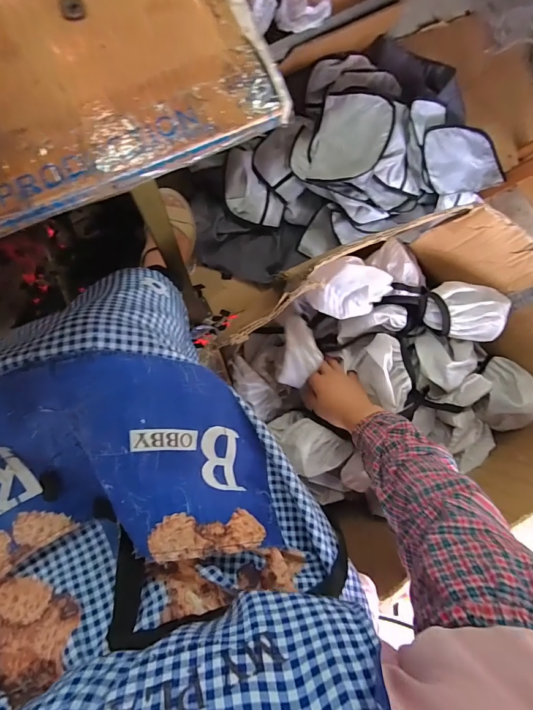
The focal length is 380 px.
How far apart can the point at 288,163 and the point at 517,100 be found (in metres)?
0.797

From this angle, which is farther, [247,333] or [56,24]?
[247,333]

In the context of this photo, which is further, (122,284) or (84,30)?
(122,284)

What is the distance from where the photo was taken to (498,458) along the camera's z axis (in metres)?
0.609

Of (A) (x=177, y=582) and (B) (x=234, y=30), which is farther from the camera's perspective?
(A) (x=177, y=582)

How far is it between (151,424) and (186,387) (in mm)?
46

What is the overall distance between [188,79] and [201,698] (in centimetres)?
33.7

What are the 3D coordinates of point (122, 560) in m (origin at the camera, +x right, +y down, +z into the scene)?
(-0.125, 0.180, 0.328)

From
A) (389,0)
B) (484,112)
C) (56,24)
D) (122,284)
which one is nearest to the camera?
(56,24)

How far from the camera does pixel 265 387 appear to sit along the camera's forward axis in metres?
0.607

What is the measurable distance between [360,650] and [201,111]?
31.7cm

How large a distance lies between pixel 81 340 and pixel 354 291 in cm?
38.1

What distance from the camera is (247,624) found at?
22.4 cm

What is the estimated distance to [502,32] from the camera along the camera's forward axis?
1.110 metres

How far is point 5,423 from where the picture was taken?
321 mm

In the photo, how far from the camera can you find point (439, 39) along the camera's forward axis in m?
1.138

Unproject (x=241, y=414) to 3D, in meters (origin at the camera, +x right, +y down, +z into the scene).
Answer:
(-0.025, 0.059, 0.373)

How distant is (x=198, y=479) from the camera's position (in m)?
0.329

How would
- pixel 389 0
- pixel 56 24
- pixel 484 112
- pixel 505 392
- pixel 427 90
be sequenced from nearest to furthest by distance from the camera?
pixel 56 24, pixel 505 392, pixel 389 0, pixel 427 90, pixel 484 112

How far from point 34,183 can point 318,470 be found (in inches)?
18.86

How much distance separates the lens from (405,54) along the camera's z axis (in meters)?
1.002

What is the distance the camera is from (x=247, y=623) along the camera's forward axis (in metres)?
0.225

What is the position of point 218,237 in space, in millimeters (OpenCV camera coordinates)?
(-119, -291, 926)
